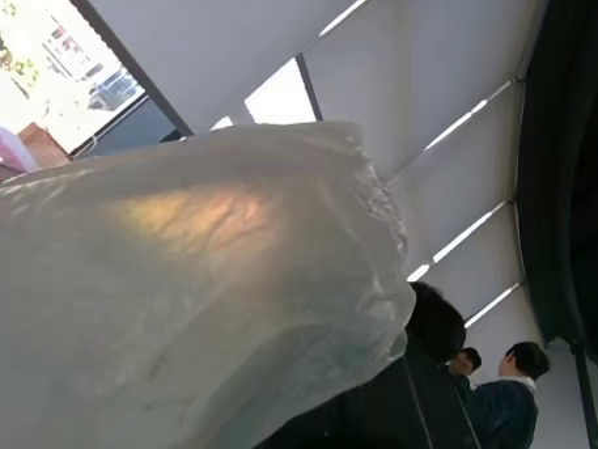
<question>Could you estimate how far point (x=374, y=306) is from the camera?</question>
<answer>68 millimeters.</answer>
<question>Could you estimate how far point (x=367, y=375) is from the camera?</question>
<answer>65 millimeters.</answer>
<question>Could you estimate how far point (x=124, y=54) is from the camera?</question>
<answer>1113 millimeters.</answer>
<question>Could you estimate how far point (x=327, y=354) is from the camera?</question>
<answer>66 millimeters.</answer>
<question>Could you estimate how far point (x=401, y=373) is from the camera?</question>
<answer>63 millimeters.</answer>
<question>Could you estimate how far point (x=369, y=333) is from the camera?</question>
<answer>66 millimeters.</answer>
